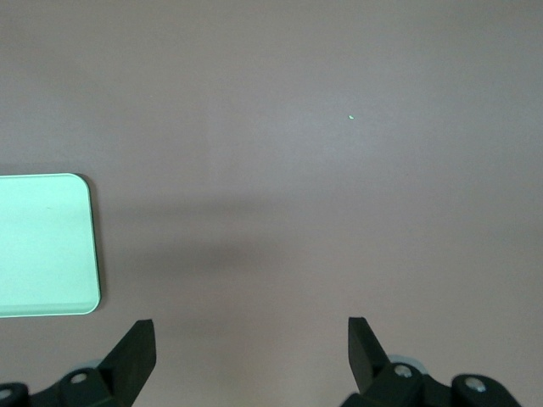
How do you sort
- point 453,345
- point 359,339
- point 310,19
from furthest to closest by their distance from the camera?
point 453,345 → point 310,19 → point 359,339

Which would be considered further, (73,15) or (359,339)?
(73,15)

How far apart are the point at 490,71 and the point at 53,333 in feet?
3.092

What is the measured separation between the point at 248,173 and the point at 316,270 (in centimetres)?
22.0

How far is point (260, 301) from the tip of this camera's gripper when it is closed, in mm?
476

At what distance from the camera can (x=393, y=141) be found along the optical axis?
1.902ft

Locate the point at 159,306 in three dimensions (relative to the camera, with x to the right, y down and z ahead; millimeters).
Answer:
(-219, 195, 626)

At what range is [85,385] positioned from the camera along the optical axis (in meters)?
0.099

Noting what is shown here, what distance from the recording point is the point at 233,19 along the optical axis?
55.3cm

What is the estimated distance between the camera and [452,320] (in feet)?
2.053

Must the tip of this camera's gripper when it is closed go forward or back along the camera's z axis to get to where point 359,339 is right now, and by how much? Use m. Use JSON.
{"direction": "back", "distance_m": 0.036}

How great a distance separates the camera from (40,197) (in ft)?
1.944

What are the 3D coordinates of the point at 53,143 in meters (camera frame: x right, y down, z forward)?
(-0.396, -0.110, 0.583)

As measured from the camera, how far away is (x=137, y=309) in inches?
24.69

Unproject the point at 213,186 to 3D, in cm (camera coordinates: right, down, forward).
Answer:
(-10.9, -3.4, 59.3)

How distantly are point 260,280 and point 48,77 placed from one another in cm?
52.1

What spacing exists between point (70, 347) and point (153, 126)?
462mm

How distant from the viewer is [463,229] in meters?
0.601

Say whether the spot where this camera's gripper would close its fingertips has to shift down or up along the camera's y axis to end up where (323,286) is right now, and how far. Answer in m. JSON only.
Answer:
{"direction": "down", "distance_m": 0.093}

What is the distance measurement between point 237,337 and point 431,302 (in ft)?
1.236

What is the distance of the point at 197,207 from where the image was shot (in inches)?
23.56

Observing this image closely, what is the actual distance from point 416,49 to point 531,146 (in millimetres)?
270

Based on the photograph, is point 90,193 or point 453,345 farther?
point 453,345

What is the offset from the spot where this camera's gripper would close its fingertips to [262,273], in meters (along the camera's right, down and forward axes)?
(-0.010, 0.069, 0.451)

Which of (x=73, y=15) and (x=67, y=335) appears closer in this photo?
(x=73, y=15)

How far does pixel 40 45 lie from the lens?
0.560 metres

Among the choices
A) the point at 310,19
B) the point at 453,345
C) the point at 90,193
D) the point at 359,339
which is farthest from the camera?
the point at 453,345
